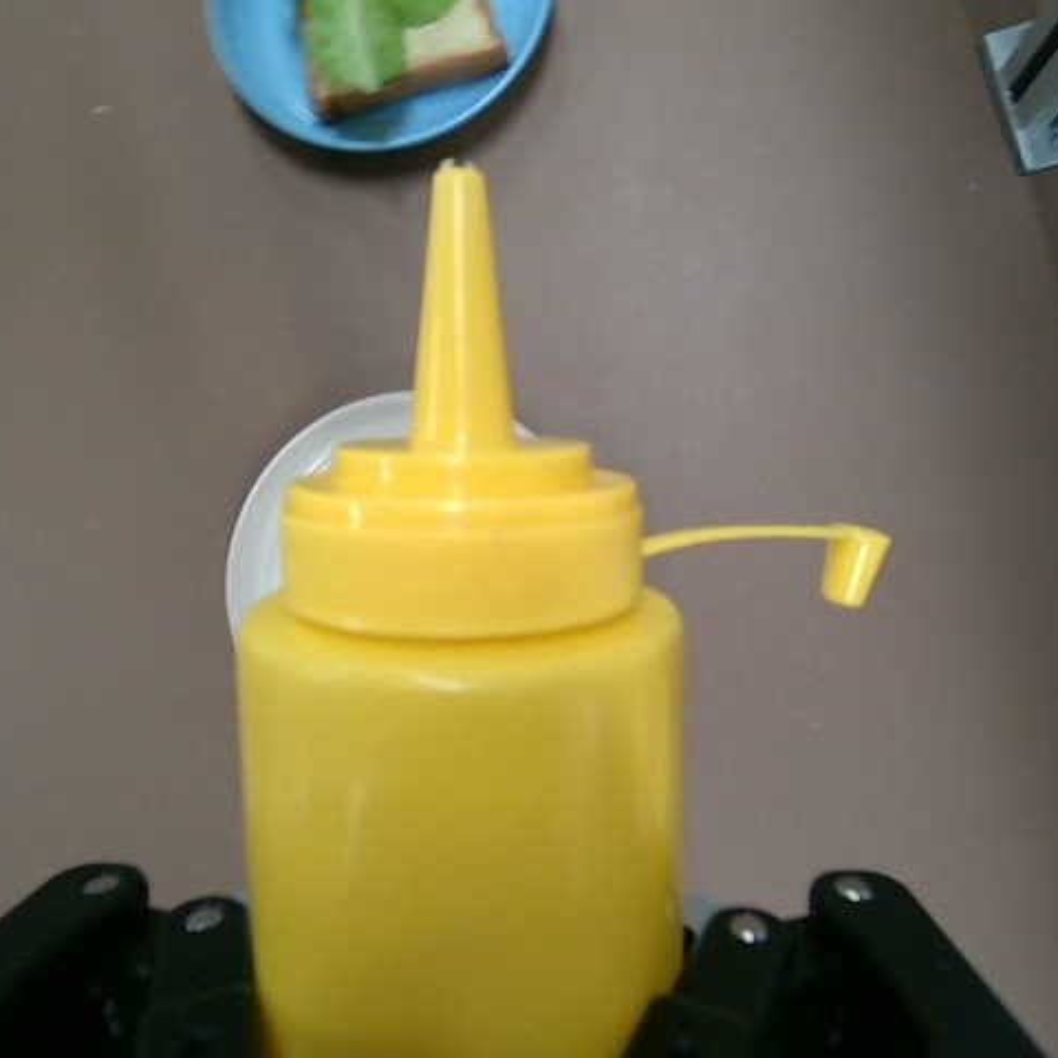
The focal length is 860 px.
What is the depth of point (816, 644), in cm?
45.1
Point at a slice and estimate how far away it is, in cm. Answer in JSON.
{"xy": [461, 45], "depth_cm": 46.5}
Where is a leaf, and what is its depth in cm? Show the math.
Pixel: (353, 34)
Edges: (307, 46), (402, 46)
Size in the image = 402 - 307 = 95 px
Actual size: about 5.2 cm
Depth = focal length * actual size / size in the image = 860 * 5.2 / 95 = 47.1 cm
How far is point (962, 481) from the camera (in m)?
0.450
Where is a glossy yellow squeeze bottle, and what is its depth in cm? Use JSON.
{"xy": [461, 660], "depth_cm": 8.3}
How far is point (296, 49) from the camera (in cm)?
49.0
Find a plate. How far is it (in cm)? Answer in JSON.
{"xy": [256, 42], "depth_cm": 48.8}
